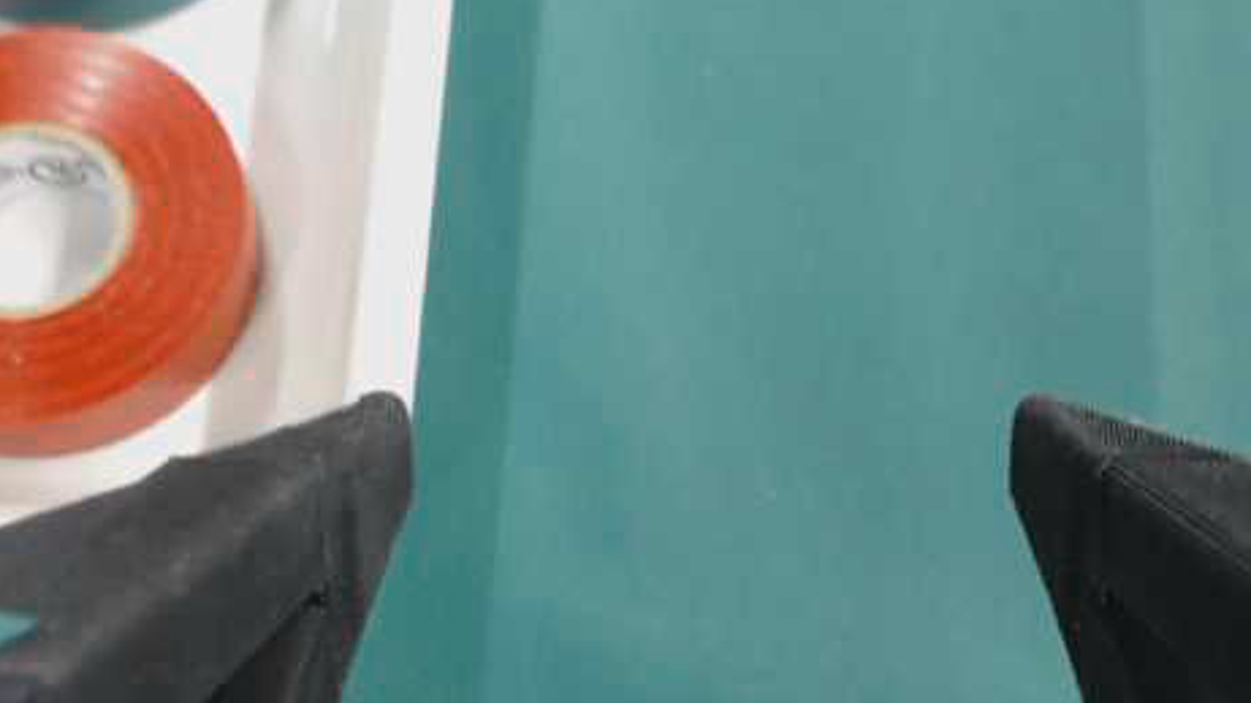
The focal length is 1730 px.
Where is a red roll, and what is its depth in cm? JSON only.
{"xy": [4, 123], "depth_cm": 30.3}
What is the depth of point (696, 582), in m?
0.299
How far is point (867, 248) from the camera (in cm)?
32.4
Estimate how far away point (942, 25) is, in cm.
34.3
